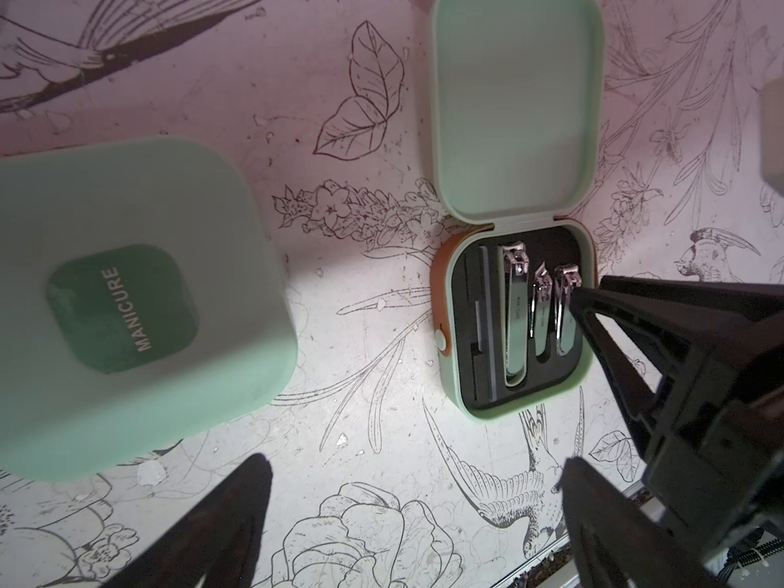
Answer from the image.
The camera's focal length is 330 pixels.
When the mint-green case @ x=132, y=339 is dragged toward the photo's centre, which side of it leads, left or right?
Right
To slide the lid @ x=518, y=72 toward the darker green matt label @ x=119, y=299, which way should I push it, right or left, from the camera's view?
Left
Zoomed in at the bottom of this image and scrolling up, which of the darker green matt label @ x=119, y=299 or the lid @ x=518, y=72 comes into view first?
The darker green matt label
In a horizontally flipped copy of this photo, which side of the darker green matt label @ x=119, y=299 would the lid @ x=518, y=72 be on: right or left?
Left
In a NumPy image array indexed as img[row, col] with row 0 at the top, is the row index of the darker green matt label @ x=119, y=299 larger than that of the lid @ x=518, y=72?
Yes
